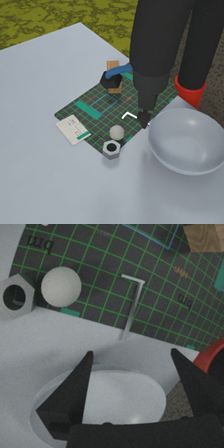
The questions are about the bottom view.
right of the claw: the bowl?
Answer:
no
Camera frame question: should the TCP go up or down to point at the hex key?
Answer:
up
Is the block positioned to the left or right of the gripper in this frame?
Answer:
right
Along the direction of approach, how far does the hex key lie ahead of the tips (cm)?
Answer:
4.7 centimeters
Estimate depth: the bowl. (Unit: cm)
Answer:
22.1 centimeters
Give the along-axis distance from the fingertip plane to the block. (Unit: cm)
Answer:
2.3 centimeters
